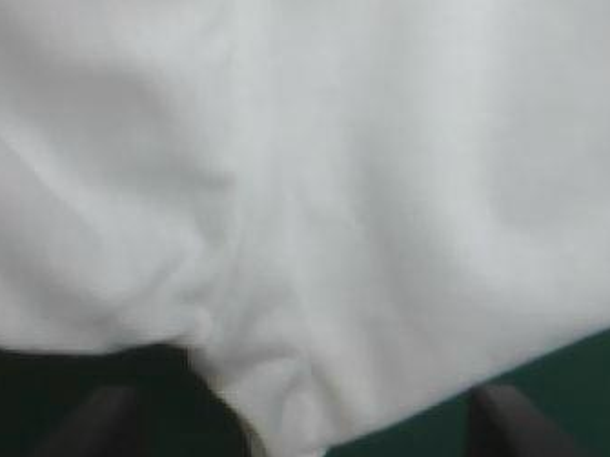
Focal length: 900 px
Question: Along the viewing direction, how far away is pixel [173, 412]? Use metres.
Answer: roughly 0.162 m

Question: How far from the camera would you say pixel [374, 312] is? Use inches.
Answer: roughly 6.1 in

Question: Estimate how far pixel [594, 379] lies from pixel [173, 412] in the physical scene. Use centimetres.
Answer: roughly 8.1 cm

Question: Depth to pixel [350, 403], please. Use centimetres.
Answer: roughly 15.8 cm

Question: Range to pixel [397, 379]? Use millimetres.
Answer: roughly 158 mm

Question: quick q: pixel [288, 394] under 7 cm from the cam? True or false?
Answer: false

